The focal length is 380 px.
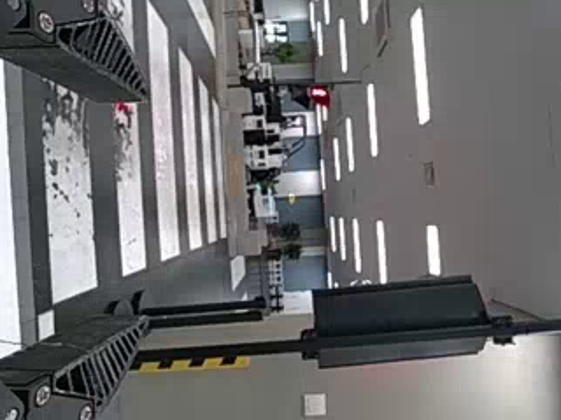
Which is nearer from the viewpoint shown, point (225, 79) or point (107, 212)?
point (107, 212)

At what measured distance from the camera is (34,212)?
161.9 cm

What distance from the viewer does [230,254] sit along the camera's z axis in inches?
260.47

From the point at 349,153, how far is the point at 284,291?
20.284 ft

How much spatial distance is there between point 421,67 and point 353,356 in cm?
365.1

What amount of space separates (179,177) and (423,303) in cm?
288.5

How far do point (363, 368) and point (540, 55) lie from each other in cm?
219.3

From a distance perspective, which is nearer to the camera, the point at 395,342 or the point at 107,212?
the point at 395,342

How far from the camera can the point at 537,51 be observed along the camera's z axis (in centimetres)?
232.2

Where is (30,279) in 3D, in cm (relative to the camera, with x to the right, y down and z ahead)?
(-101.3, 28.2, 154.6)

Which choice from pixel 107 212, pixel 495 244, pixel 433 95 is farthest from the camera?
pixel 433 95

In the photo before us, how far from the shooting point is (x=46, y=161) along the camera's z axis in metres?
1.74

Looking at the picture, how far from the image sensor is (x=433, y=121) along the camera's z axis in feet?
13.02

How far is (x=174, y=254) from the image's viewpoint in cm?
350.8

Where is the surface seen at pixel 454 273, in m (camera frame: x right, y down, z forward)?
(1.733, 0.637, 3.729)

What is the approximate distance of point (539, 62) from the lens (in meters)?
2.32

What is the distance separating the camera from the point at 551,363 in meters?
2.19

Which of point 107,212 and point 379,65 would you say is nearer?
point 107,212

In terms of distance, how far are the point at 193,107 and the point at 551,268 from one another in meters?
3.94

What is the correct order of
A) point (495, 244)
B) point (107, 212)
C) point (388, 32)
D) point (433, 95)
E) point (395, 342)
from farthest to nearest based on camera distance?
point (388, 32) → point (433, 95) → point (495, 244) → point (107, 212) → point (395, 342)

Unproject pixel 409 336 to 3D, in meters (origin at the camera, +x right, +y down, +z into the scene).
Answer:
(0.507, 0.500, 1.480)

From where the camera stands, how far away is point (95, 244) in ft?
6.94

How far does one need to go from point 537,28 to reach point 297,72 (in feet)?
34.23
